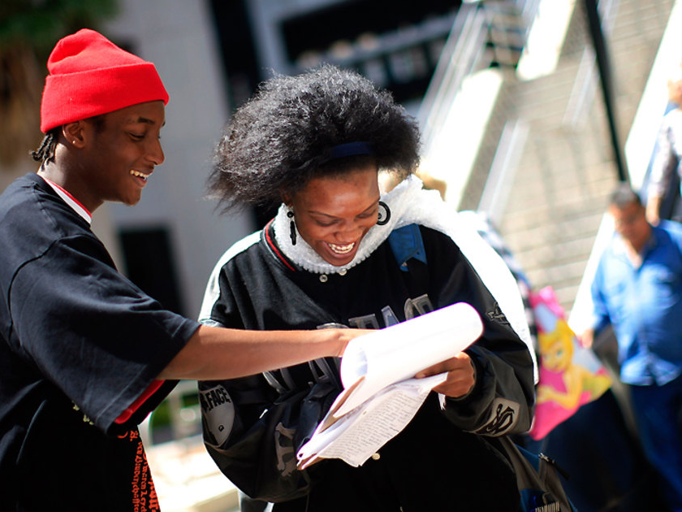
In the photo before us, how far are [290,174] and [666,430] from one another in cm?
346

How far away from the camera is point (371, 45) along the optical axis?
2078 cm

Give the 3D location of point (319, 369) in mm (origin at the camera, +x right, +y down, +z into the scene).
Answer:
(-53, 283, 2129)

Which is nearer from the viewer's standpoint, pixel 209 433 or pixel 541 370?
pixel 209 433

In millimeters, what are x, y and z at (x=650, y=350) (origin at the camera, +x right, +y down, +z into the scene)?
(1760, 538, 4767)

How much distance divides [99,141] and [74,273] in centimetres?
41

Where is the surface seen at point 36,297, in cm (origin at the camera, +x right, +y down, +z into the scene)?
(-58, 8, 165)

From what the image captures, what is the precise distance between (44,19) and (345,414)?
1336 cm

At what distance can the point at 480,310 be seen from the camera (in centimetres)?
212

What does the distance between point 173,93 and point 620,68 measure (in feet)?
39.6

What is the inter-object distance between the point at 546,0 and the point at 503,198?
342 centimetres

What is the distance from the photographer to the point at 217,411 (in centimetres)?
207

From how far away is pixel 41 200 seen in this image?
1.80 metres

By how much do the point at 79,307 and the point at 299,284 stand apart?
68 centimetres

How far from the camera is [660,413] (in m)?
4.75

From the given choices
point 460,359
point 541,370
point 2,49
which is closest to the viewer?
point 460,359

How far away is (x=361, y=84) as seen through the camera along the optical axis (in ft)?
7.38

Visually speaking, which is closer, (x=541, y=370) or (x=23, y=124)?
(x=541, y=370)

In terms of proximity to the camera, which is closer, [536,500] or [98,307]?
[98,307]

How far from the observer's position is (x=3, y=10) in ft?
46.0

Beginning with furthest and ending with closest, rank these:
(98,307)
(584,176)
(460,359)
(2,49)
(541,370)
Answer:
(2,49) > (584,176) > (541,370) > (460,359) > (98,307)

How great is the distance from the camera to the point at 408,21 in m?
20.5

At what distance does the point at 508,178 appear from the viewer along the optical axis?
974cm
